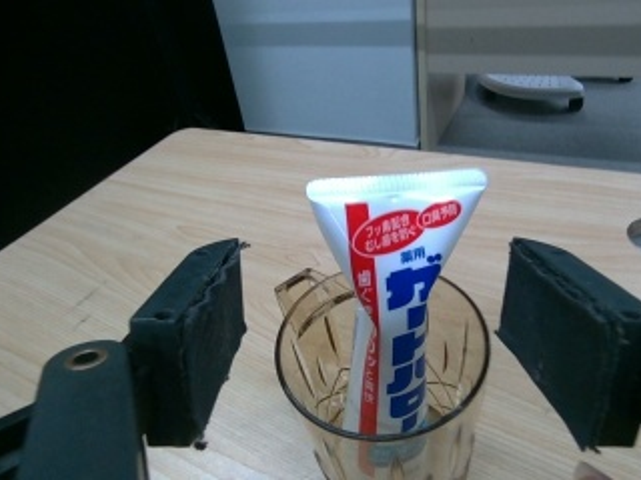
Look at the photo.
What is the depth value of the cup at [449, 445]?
14.3 centimeters

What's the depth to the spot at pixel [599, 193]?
35.0 centimeters

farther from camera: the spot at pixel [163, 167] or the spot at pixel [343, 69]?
the spot at pixel [343, 69]

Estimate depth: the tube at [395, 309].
13.9 centimeters

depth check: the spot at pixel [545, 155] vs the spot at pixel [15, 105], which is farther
the spot at pixel [545, 155]

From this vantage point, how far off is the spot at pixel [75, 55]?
116.5 centimeters

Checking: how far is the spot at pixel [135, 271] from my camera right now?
37.4 centimeters

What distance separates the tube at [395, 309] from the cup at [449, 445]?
5.0 centimeters

